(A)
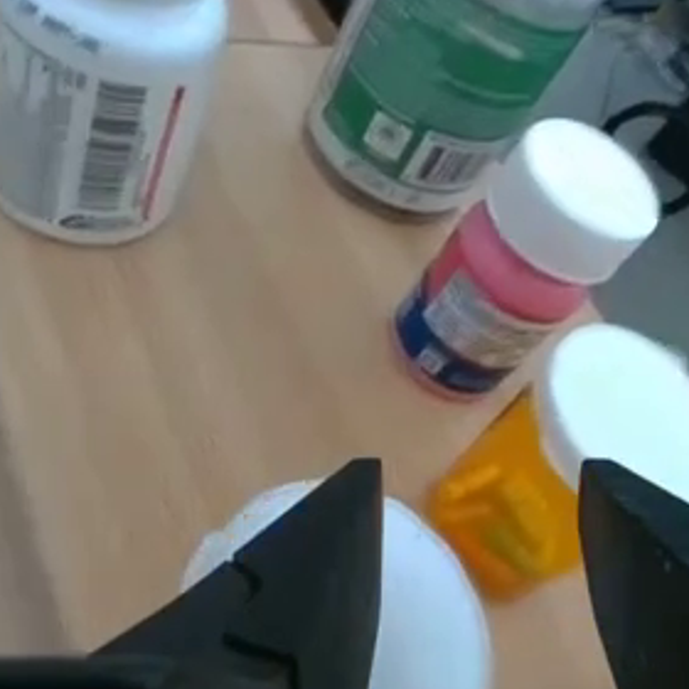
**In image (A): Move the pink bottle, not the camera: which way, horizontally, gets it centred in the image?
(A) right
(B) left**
(B) left

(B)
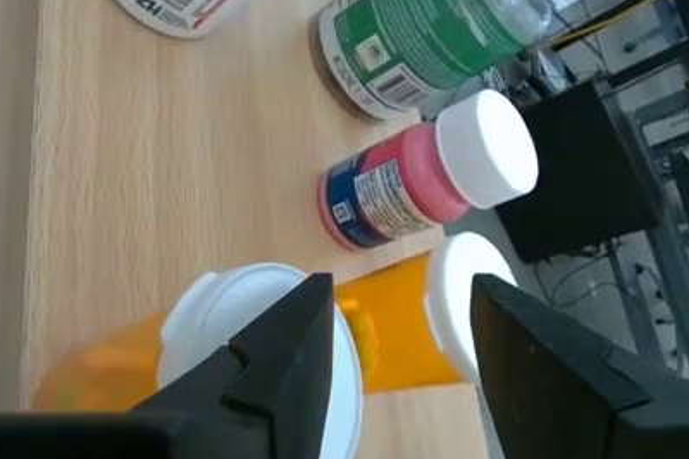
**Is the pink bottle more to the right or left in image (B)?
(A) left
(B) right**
(B) right

